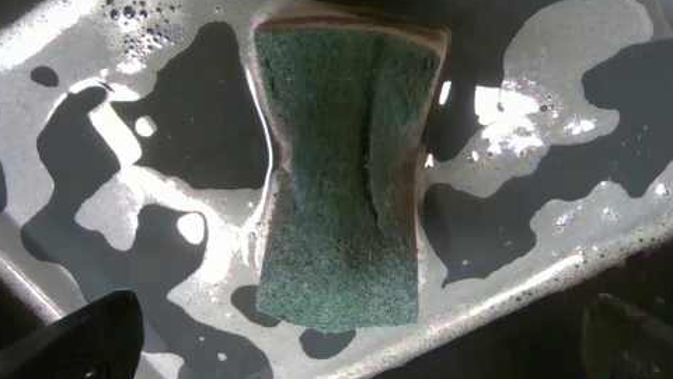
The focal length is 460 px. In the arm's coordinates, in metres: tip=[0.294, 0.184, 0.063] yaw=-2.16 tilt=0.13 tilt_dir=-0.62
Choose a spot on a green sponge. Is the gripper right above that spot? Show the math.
Green sponge: at (344, 160)
Spot straight below the gripper: (359, 233)
Offset right in the image ≈ -0.005 m
Offset up in the image ≈ 0.022 m
Image right, in the arm's axes = (cos(yaw), sin(yaw)) = (cos(-2.16), sin(-2.16)) = (-0.556, -0.831)
Image up, in the arm's axes = (-sin(yaw), cos(yaw)) = (0.831, -0.556)
Move = offset right × image right + offset up × image up = -0.005 × (-0.556, -0.831) + 0.022 × (0.831, -0.556) = (0.021, -0.008) m
Goal = tip + move = (0.294, 0.184) + (0.021, -0.008) = (0.315, 0.176) m
Distance to move = √(0.021² + (-0.008)²) = 0.022 m
Lined up (within 0.02 m)? 0.022 ≥ 0.02, so no
